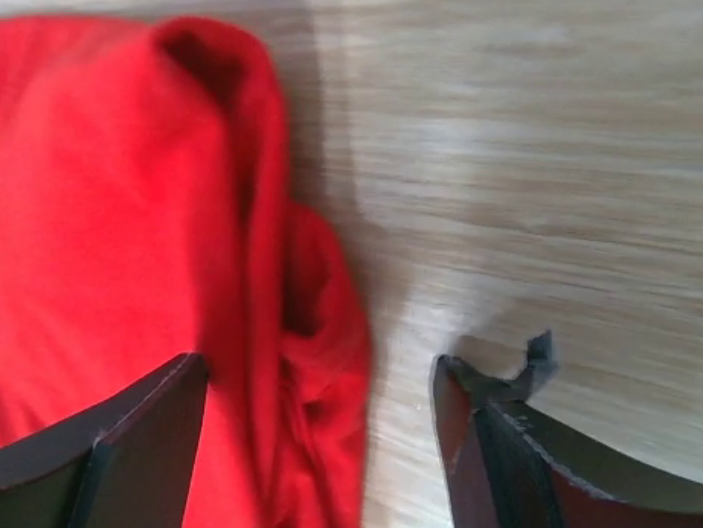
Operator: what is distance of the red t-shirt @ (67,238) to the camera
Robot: 17.2 cm
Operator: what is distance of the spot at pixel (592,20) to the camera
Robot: 10.6 cm
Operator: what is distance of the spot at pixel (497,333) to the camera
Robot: 13.8 cm
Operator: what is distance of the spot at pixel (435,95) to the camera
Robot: 12.7 cm
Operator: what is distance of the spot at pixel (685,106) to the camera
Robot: 10.2 cm
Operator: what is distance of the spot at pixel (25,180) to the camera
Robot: 17.3 cm
